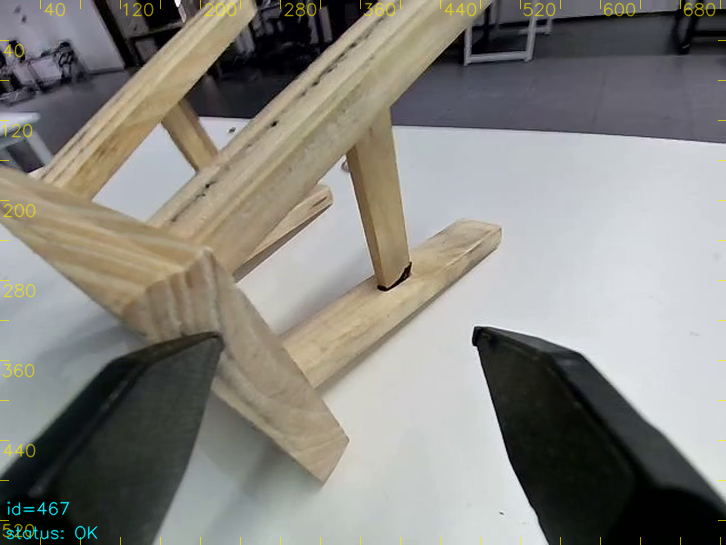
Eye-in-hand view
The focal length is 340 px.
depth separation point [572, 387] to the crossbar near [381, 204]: 12.5cm
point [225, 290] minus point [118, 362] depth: 3.5cm
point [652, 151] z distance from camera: 29.8cm
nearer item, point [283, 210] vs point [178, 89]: Point [283, 210]
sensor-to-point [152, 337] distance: 9.2cm
